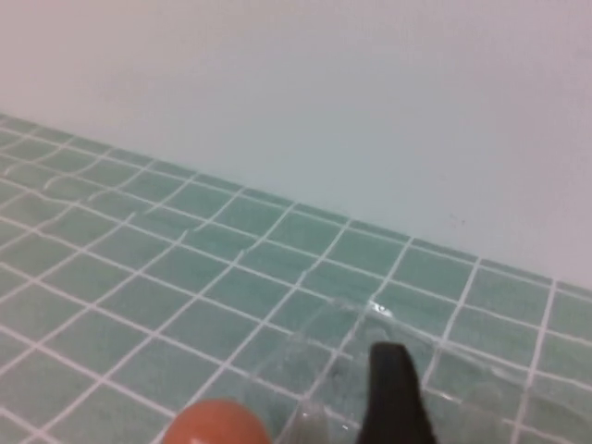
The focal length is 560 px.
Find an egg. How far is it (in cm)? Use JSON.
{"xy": [217, 424], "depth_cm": 21.1}
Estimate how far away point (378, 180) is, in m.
0.39
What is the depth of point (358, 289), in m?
0.35
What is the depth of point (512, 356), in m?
0.31
